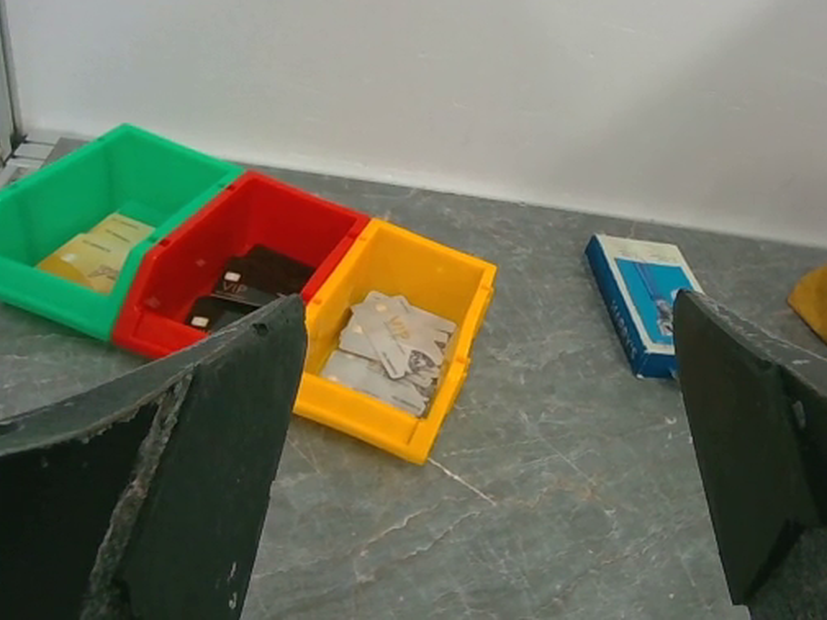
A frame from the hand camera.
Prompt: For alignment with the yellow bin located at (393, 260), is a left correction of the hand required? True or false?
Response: True.

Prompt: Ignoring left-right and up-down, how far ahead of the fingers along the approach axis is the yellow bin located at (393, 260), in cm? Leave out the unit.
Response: 27.1

